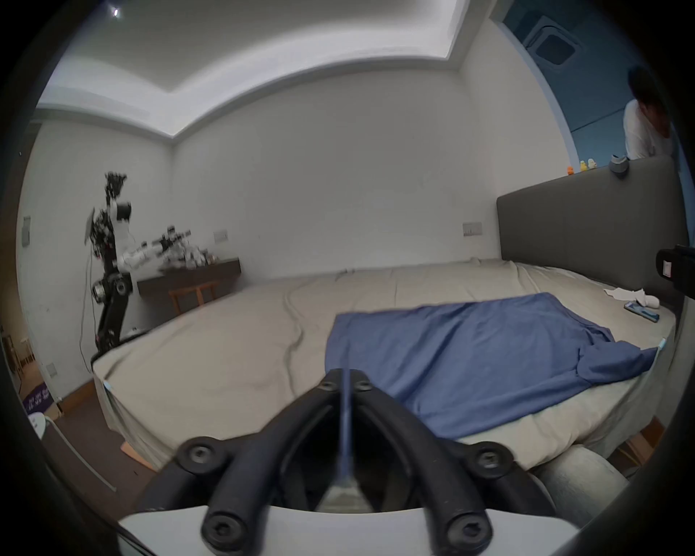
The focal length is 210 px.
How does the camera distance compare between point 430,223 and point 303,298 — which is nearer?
point 303,298

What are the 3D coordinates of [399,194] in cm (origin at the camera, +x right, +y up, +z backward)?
(38.9, 63.8, -143.3)

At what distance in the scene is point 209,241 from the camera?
1707 millimetres

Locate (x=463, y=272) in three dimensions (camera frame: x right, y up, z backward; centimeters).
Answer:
(65.8, 3.8, -105.4)

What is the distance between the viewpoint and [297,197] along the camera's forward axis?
60.24 inches

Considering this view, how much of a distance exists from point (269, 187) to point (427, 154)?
130.7cm

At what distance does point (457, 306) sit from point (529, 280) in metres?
0.51

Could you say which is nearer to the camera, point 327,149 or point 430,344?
point 430,344

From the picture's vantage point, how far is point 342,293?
94.3 cm

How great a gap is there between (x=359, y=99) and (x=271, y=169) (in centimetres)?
96.8

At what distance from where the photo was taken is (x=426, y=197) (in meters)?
1.41

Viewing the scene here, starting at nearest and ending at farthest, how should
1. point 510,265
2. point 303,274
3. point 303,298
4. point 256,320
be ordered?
point 256,320, point 303,298, point 510,265, point 303,274

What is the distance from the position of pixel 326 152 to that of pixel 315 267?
93.4cm

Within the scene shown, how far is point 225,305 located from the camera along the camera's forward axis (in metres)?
0.97

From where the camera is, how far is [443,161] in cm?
133.2

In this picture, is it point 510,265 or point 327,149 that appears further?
point 327,149

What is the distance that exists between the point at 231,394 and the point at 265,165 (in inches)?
69.45

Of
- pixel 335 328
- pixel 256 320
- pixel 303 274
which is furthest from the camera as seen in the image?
pixel 303 274

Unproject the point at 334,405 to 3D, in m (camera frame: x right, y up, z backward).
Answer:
(-0.006, -0.054, -0.078)

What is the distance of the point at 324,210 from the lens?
152.5cm

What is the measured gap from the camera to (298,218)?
1.56 meters

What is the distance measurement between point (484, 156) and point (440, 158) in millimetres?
424

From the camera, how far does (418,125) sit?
1.29 m
